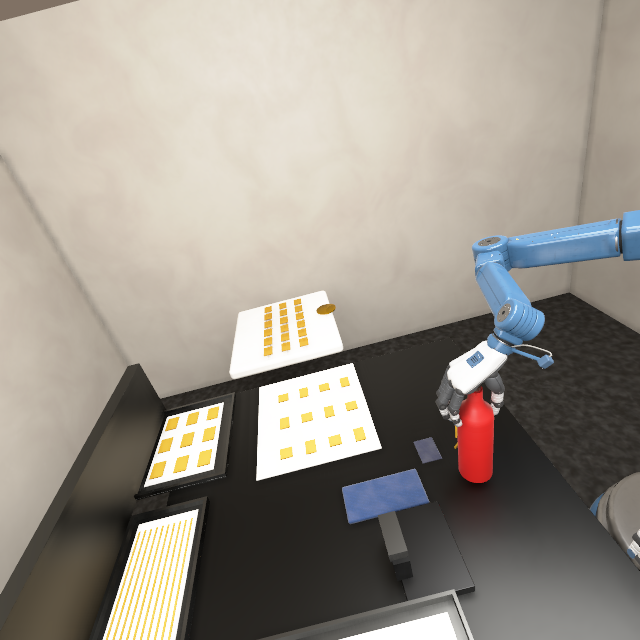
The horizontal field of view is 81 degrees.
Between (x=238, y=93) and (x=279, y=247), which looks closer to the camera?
(x=238, y=93)

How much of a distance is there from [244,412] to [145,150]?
1.68 meters

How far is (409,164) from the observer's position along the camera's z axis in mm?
2430

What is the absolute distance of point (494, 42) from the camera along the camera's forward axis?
7.099 feet

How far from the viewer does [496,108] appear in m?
2.33

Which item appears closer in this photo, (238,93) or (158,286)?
(238,93)

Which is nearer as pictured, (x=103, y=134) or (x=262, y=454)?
(x=262, y=454)

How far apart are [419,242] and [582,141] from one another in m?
1.22

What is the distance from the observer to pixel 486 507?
3.389 feet

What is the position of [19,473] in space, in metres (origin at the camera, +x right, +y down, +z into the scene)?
(-1.390, 0.710, 1.737)

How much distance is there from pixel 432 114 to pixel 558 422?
193.7cm

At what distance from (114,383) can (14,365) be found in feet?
2.71

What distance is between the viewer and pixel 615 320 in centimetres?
264.3

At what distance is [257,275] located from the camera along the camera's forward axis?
2.67 meters

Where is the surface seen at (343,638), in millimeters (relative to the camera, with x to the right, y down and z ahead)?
(53, 714, 842)

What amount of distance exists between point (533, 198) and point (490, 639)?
8.707 ft

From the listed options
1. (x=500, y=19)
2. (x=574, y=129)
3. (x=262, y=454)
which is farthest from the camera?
(x=574, y=129)

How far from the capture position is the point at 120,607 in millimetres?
1009

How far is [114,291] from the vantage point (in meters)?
2.60

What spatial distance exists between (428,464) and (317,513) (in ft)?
1.24

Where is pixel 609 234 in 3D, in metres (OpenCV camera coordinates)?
(0.786, -0.232, 1.019)

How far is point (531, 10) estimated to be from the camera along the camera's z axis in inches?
83.14

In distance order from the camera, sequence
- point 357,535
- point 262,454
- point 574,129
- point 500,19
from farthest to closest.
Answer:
point 574,129
point 500,19
point 262,454
point 357,535
